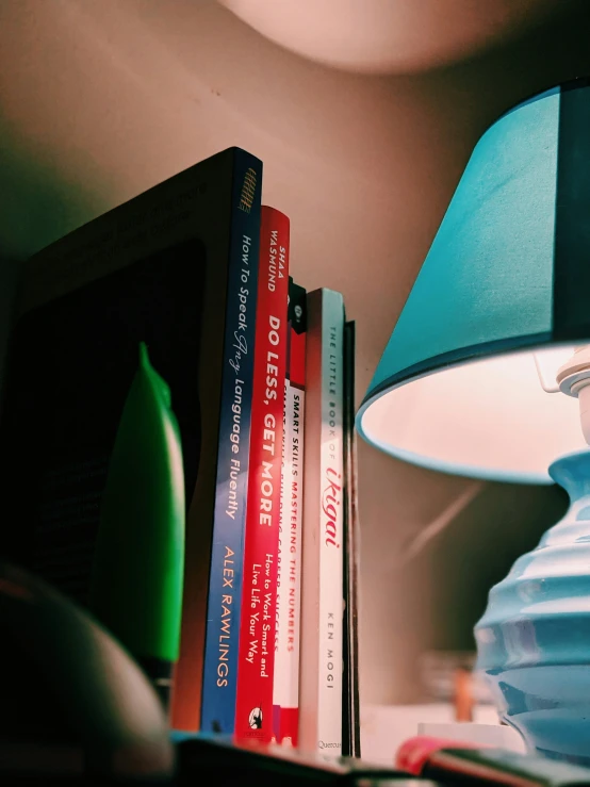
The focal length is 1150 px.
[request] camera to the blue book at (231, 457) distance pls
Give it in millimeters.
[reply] 422 millimeters
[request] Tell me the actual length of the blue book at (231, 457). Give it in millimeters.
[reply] 209 millimeters
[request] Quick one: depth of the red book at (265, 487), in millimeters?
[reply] 439 millimeters
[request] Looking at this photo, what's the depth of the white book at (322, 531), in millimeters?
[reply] 476 millimeters
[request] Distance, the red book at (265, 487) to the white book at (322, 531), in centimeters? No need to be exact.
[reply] 5 centimeters
